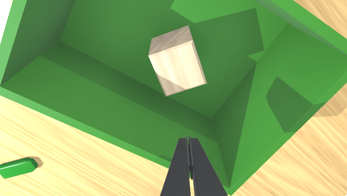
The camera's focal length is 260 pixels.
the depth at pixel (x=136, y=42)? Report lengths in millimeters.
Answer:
Somewhere near 206 millimeters.
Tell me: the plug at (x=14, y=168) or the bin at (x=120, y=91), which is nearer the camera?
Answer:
the bin
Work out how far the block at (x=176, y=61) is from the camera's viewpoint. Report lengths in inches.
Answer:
6.7 inches from the camera.
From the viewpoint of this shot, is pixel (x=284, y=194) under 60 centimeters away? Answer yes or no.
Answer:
yes
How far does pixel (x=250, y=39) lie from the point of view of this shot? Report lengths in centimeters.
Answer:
Close to 20.7 centimeters.
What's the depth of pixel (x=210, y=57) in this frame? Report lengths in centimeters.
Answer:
It's about 21.4 centimeters away.
